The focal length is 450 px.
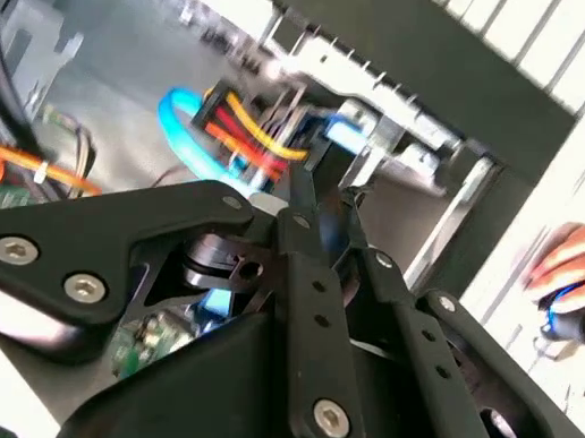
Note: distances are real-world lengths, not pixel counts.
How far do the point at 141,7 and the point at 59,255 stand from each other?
0.29 m

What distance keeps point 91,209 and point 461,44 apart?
155 millimetres

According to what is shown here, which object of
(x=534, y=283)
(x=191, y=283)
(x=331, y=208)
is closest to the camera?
(x=191, y=283)

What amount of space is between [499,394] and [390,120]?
0.421 feet

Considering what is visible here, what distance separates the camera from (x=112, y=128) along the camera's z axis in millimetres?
322

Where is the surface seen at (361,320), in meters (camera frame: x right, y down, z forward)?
(0.017, 0.025, 0.111)

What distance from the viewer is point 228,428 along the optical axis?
62 millimetres

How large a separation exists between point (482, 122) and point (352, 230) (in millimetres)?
89

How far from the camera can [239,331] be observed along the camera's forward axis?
80mm

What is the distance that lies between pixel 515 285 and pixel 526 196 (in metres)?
0.26

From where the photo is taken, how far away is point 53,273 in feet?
0.22

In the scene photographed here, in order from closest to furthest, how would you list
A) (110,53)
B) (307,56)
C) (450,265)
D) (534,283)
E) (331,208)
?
(331,208) → (307,56) → (450,265) → (110,53) → (534,283)

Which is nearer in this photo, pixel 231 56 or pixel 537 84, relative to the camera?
pixel 537 84

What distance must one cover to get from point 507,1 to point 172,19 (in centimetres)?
25.8

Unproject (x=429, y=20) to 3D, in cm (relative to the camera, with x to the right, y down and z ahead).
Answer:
(5.2, -7.6, 17.3)

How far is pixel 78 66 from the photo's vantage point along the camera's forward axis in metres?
0.31

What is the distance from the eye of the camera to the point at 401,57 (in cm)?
17.4

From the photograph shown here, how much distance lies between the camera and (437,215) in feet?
0.73

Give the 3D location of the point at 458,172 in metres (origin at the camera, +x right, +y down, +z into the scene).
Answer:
(0.071, -0.020, 0.194)

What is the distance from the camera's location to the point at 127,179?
332 millimetres

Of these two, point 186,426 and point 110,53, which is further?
point 110,53

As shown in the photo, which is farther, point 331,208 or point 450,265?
point 450,265

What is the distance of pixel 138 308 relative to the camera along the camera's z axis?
96 millimetres
